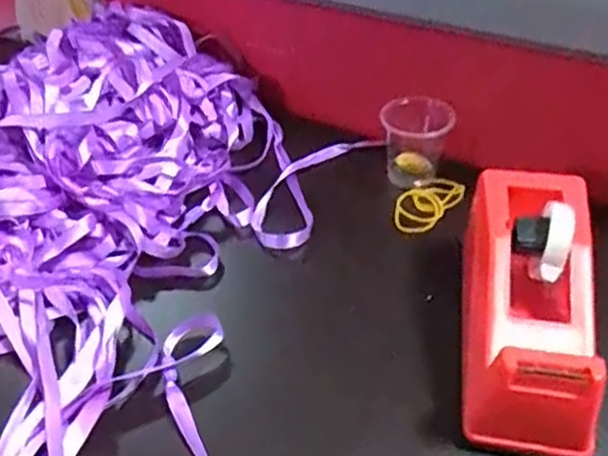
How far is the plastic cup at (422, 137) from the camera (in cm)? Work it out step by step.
Edge pixels: (408, 96), (408, 188)
Actual size ≈ 6.8 cm
Size in pixels = 188 − 96 = 92 px
Focal length ≈ 690 px
Depth = focal length × actual size ÷ size in pixels = 690 × 6.8 ÷ 92 = 51.0 cm
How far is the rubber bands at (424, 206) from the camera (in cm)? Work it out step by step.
Edge pixels: (398, 231), (452, 180)
Actual size ≈ 5.3 cm
Size in pixels = √((452 − 398)² + (231 − 180)²) = 74 px
Depth = focal length × actual size ÷ size in pixels = 690 × 5.3 ÷ 74 = 49.4 cm
